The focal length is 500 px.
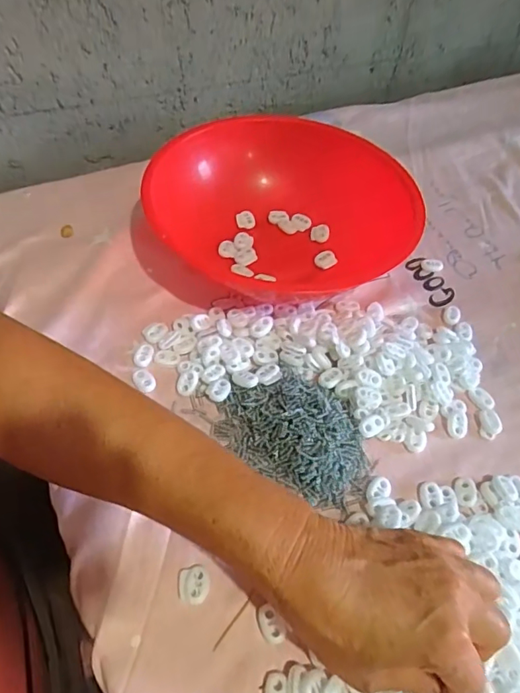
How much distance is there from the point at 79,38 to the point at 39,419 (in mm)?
630

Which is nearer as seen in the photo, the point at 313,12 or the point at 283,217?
the point at 283,217

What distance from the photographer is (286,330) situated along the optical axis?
1.401 ft

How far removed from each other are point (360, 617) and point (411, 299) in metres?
0.32

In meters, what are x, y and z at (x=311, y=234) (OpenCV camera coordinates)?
(0.055, -0.119, 0.527)

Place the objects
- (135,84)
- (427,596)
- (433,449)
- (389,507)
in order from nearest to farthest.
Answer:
(427,596), (389,507), (433,449), (135,84)

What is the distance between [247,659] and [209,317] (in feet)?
0.85

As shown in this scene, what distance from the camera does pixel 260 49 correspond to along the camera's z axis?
80.6 centimetres

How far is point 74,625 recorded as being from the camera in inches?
15.98

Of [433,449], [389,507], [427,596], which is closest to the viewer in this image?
[427,596]

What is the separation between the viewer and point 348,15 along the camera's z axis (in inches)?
32.54

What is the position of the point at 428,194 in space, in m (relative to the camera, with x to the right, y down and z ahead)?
(0.200, -0.180, 0.588)

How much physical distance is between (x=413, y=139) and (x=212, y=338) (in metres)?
0.43

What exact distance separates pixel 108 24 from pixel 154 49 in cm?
7.1

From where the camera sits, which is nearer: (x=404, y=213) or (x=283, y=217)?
(x=404, y=213)

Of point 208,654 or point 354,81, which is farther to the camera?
point 354,81

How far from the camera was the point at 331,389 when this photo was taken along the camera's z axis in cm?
40.8

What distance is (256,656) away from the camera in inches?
11.77

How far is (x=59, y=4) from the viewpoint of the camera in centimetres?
64.0

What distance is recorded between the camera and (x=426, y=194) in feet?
1.94

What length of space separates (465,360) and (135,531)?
0.988ft

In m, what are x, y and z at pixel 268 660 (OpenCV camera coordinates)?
(0.005, 0.189, 0.298)

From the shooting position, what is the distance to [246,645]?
30.2 cm
